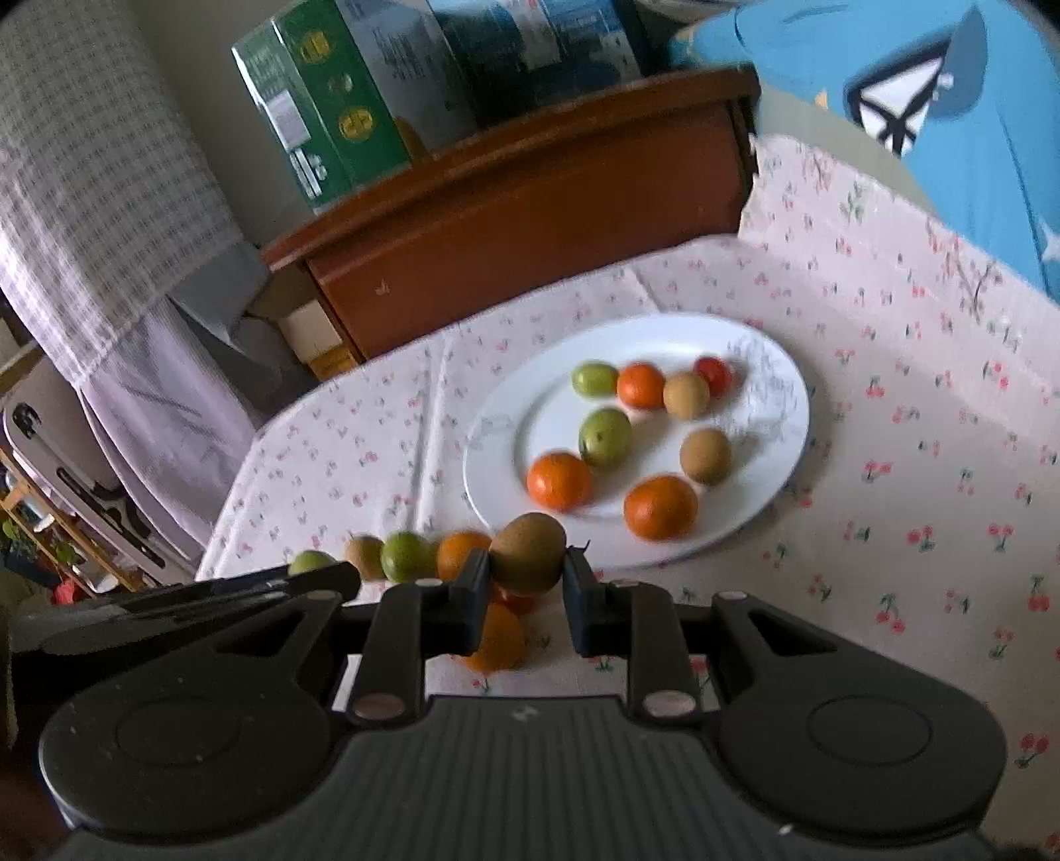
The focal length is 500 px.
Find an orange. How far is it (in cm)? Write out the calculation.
Pixel: (660, 509)
Endpoints: (623, 507), (697, 507)
Span in the image = 697 - 623 = 74 px
Actual span ~ 3.2 cm
Depth = focal length * actual span / span in the image = 500 * 3.2 / 74 = 21.6 cm
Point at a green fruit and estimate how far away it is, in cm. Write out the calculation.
Pixel: (605, 438)
Endpoints: (605, 408), (605, 468)
Span in the image = 468 - 408 = 60 px
Actual span ~ 3.2 cm
Depth = focal length * actual span / span in the image = 500 * 3.2 / 60 = 26.7 cm
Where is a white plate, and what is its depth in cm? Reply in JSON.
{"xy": [531, 414], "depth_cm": 32.2}
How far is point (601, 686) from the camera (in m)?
0.182
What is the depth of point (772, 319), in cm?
31.2
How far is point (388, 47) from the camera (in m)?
0.343
